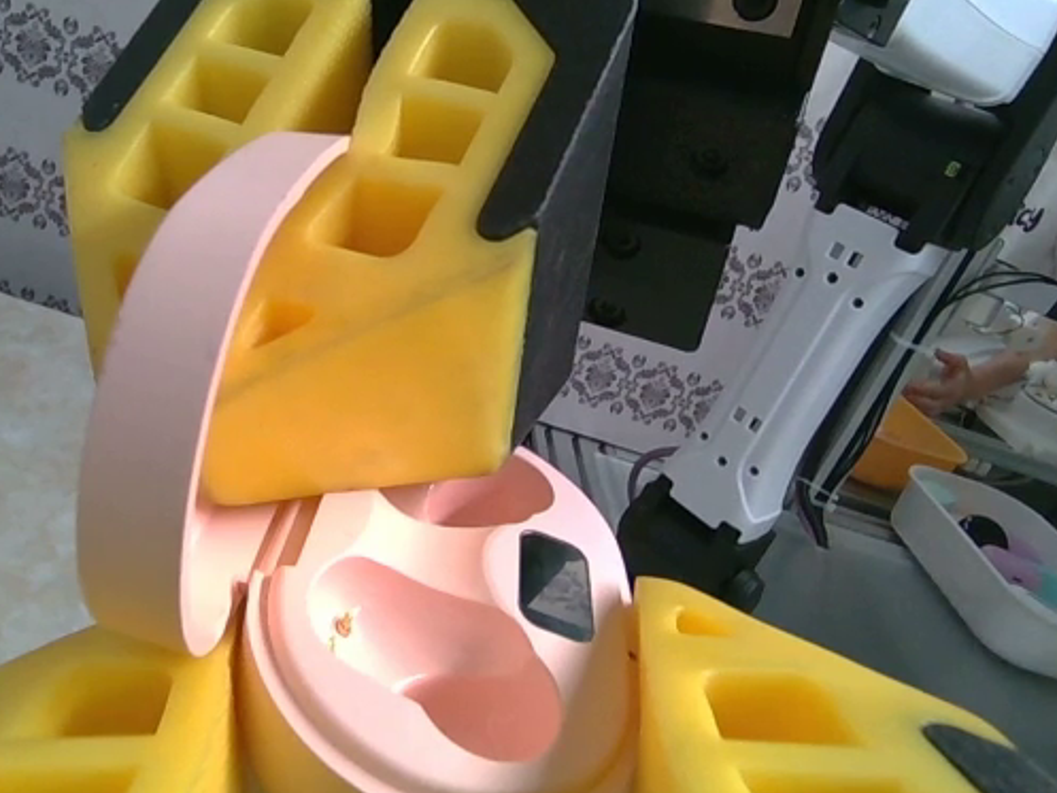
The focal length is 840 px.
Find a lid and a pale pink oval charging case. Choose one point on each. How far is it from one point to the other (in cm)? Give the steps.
Lid: pixel (164, 558), depth ~ 6.5 cm
Pale pink oval charging case: pixel (439, 668), depth ~ 8.1 cm
Offset in the image plane ~ 2.6 cm
Depth offset = 8.1 - 6.5 = 1.6 cm
Straight-line distance = sqrt(offset in the image plane**2 + depth offset**2) = sqrt(2.6**2 + 1.6**2) = 3.1 cm
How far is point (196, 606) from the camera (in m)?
0.073
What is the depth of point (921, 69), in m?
0.333
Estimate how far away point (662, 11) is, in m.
0.123
